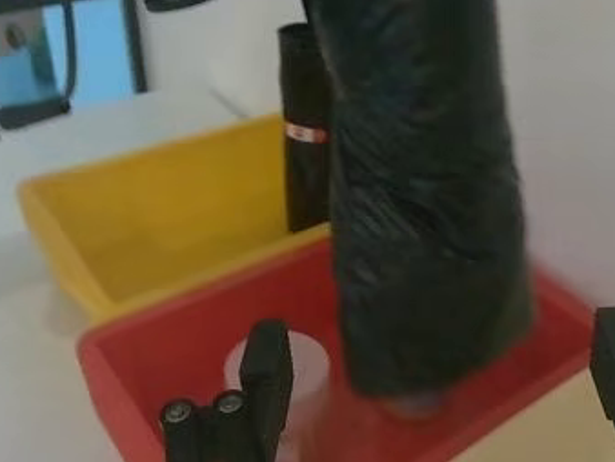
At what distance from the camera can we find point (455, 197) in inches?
8.18

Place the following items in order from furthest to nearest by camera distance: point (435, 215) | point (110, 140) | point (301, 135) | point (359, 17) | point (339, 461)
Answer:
1. point (110, 140)
2. point (301, 135)
3. point (339, 461)
4. point (435, 215)
5. point (359, 17)

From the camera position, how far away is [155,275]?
550 millimetres

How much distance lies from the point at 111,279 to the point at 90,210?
0.056 metres

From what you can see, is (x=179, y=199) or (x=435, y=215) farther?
(x=179, y=199)

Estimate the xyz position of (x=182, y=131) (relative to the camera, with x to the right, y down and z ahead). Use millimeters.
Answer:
(-124, -101, 746)

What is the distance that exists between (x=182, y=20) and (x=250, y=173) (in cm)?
32.9

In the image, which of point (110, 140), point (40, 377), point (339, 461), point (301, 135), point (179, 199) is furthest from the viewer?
point (110, 140)

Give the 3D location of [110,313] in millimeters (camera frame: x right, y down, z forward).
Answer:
(-105, 44, 407)

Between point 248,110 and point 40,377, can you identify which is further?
point 248,110

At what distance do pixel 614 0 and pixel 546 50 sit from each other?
0.054 meters

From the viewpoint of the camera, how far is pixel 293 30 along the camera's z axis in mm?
496

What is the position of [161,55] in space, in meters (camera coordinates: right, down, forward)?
(-0.186, -0.227, 0.948)

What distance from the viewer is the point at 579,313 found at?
387 mm

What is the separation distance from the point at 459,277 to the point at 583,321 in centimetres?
19.6

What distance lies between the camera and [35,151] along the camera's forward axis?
0.715m

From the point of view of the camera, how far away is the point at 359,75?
197 mm

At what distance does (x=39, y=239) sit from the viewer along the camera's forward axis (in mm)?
469

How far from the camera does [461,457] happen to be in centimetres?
31.0

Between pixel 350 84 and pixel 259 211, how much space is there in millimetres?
410

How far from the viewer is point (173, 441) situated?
0.148 m

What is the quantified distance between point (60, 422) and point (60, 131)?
402 millimetres

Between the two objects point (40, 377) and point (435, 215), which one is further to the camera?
point (40, 377)
